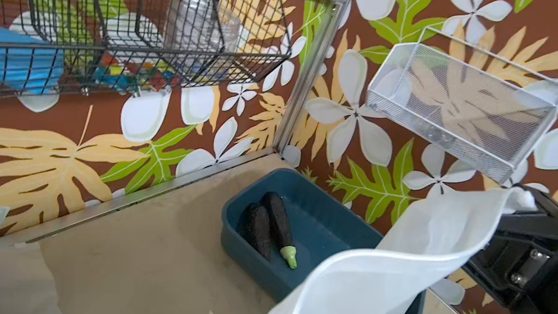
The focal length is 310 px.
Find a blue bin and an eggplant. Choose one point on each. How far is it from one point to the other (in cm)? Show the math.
Blue bin: at (331, 230), depth ≈ 66.4 cm
Eggplant: at (272, 202), depth ≈ 62.2 cm
Difference across the image ≈ 13.8 cm
Depth difference = 66.4 - 62.2 = 4.2 cm
Total distance = √(difference across the image² + depth difference²) = √(13.8² + 4.2²) = 14.4 cm
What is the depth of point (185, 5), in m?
0.425
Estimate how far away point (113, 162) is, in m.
0.517
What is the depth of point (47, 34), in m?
0.337
